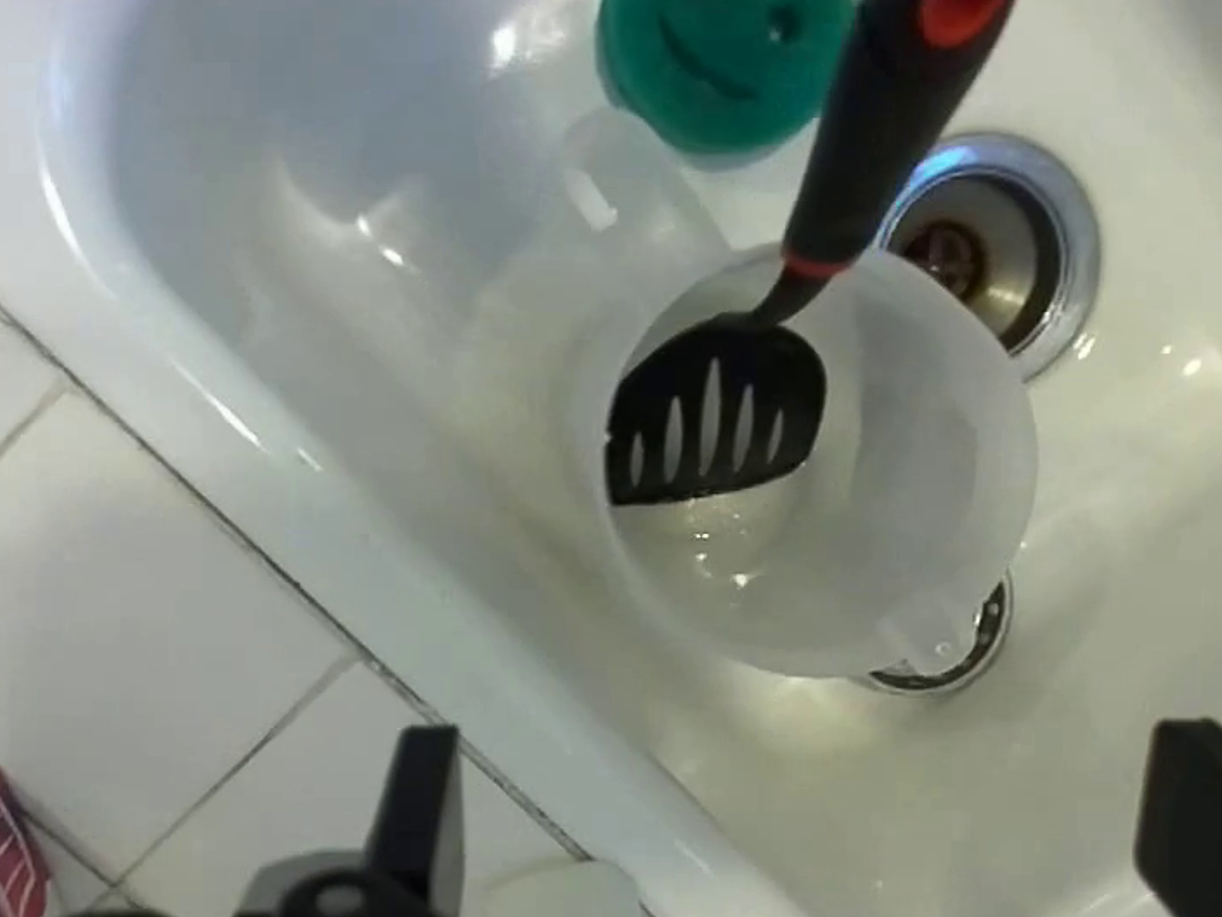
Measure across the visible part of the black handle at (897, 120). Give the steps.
Physical size ≈ 2.5 cm
Edge pixels: (833, 86), (935, 141)
Size in the image = sqrt((935 - 833)^2 + (141 - 86)^2) = 116 px
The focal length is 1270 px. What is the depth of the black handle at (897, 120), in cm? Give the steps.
Distance from the camera = focal length * physical size / size in the image = 1270 * 2.5 / 116 = 27.4 cm
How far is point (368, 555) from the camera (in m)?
0.379
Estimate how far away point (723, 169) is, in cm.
53.3
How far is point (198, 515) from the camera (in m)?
0.372
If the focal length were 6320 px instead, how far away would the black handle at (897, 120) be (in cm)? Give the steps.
Distance from the camera = focal length * physical size / size in the image = 6320 * 2.5 / 116 = 136.2 cm
